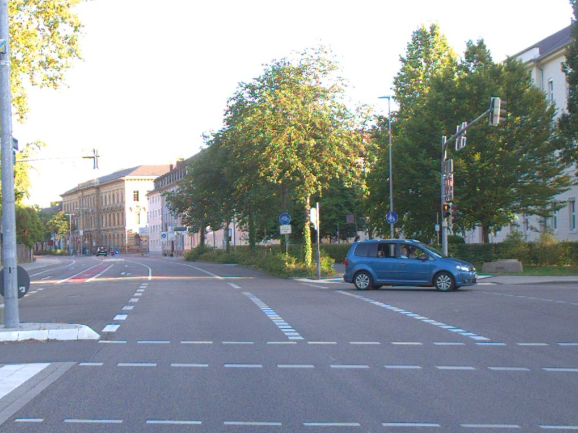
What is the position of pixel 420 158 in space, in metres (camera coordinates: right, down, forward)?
(6.56, -2.78, 46.82)

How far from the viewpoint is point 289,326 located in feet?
59.2

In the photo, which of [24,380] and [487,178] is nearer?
[24,380]

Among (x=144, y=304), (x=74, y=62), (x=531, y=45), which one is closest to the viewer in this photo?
(x=144, y=304)

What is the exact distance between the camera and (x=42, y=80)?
133ft

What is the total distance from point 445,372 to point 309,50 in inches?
1341

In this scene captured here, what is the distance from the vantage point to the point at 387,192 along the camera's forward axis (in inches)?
2109

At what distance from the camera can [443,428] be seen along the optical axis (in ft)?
25.9

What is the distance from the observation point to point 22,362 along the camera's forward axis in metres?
12.1

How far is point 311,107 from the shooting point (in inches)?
1624

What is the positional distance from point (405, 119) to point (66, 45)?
22.5m

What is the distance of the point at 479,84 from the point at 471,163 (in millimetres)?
4694

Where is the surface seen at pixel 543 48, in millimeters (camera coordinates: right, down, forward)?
(19142, -12091, 71165)

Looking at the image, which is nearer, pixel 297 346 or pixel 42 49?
pixel 297 346

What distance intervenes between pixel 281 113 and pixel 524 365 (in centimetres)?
3086

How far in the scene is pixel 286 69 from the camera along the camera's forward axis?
43358 mm

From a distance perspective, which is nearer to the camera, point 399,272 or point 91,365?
point 91,365

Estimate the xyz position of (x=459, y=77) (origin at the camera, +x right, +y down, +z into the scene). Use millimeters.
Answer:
(8641, -6699, 47560)

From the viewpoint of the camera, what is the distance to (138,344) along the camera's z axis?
14.4 m

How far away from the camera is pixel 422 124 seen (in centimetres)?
4801

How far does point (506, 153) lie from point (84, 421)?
3886cm

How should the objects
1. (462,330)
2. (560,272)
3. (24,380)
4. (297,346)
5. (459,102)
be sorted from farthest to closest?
1. (459,102)
2. (560,272)
3. (462,330)
4. (297,346)
5. (24,380)

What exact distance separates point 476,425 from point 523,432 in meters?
0.41
